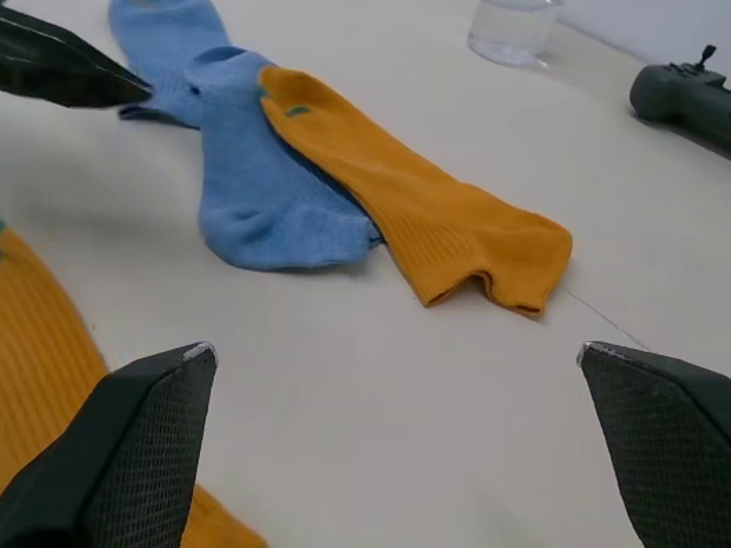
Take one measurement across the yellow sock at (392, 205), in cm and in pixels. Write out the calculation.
Actual span ≈ 15.3 cm
Edges: (288, 143), (546, 297)
Span in the image = √((546 − 288)² + (297 − 143)²) = 300 px
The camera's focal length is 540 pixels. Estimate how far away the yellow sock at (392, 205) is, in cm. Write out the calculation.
Depth = focal length × actual span ÷ span in the image = 540 × 15.3 ÷ 300 = 27.5 cm
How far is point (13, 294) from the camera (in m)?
0.19
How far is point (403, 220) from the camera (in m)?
0.26
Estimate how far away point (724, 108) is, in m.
0.39
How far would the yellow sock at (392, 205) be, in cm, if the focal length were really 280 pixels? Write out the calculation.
Depth = focal length × actual span ÷ span in the image = 280 × 15.3 ÷ 300 = 14.3 cm
